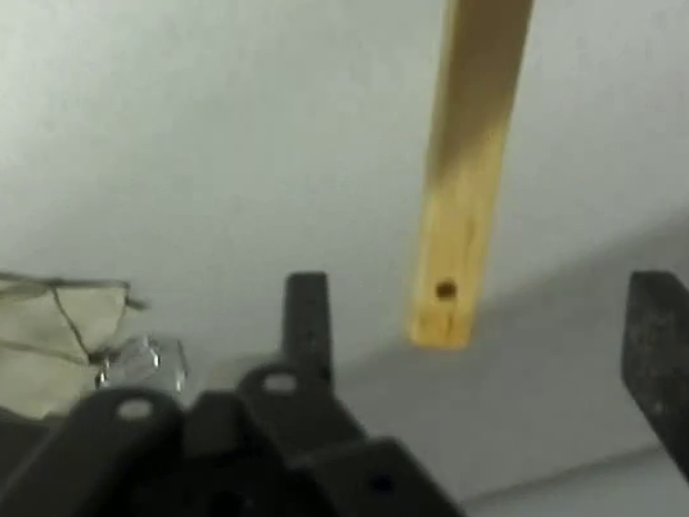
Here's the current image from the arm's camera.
Along the camera's viewing axis, the point at [399, 332] is 62.1cm out.
Seen from the camera, the point at [604, 400] lies at a depth of 54.0cm.
From the lens, the point at [435, 404] is about 62.2cm away.
